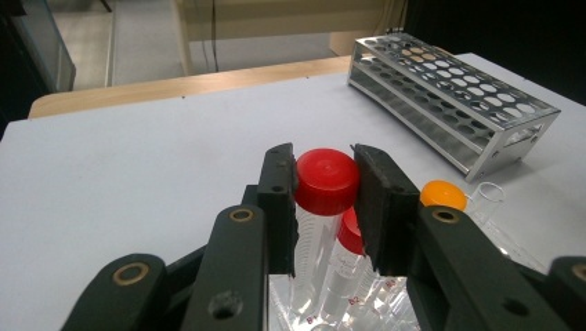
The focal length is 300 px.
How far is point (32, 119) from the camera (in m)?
0.36
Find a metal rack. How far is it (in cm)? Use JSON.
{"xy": [481, 120], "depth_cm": 30.0}
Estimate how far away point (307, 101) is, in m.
0.44
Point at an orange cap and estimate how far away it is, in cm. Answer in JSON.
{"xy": [442, 193], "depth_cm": 14.5}
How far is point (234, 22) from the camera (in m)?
1.50
